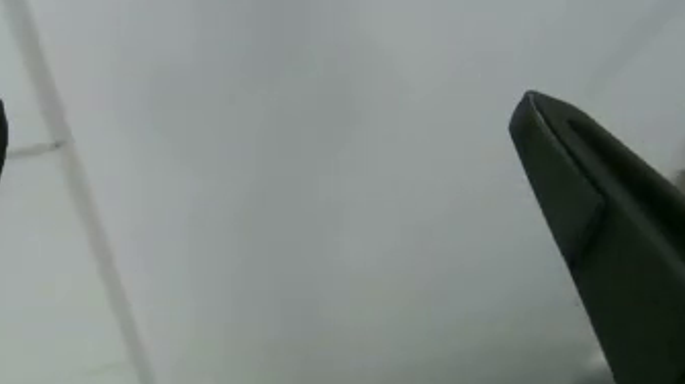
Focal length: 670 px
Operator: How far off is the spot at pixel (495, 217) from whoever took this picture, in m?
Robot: It's roughly 0.468 meters from the lens.
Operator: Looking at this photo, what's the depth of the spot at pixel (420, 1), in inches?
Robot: 13.0 inches, roughly.
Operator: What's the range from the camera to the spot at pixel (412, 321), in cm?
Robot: Estimated at 52.8 centimeters.
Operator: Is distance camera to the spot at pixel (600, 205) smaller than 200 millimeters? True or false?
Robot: true
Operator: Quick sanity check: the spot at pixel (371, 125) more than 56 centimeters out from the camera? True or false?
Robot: false
